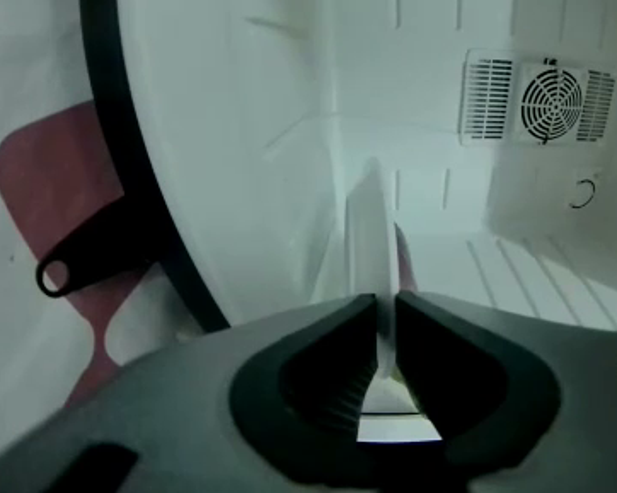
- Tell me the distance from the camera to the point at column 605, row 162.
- around 7.0 inches
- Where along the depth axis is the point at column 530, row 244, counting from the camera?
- around 9.8 inches
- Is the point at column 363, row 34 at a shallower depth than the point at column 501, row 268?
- yes
